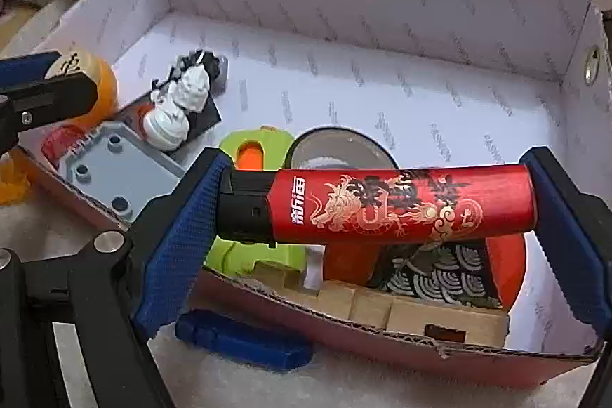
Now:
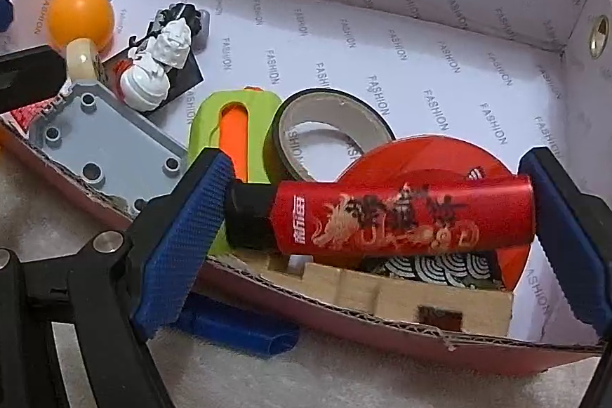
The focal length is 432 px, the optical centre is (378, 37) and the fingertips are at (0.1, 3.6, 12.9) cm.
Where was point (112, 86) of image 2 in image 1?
[136, 128]
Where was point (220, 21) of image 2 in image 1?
[236, 65]
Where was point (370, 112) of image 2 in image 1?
[376, 148]
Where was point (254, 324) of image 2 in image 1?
[271, 341]
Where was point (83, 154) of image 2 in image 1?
[111, 188]
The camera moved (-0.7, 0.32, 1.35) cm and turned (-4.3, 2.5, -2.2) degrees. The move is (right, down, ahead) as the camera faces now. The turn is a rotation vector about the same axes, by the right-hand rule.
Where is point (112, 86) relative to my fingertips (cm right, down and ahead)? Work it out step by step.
Same point in image 1: (136, 128)
Lens distortion: too large to triangulate
Estimated depth ≈ 15.9 cm
Right of the camera ≈ -11.4 cm
Down from the camera ≈ 2.1 cm
Offset = (right, down, depth) − fingertips = (-11.4, 2.1, 15.9) − (0.1, 3.6, 12.9) = (-11.5, -1.5, 3.0) cm
Between the fingers? no
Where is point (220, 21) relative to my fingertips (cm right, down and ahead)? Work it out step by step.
Same point in image 1: (236, 65)
Lens distortion: small
With the camera's turn undone = (236, 65) rotated by (4.3, -2.5, 2.2) degrees = (215, 27)
Disparity in y = 27 − 21 = 6 px, too small to triangulate
Estimated depth ≈ 22.8 cm
Right of the camera ≈ -8.8 cm
Down from the camera ≈ -0.9 cm
Offset = (right, down, depth) − fingertips = (-8.8, -0.9, 22.8) − (0.1, 3.6, 12.9) = (-8.9, -4.5, 9.9) cm
Between the fingers? no
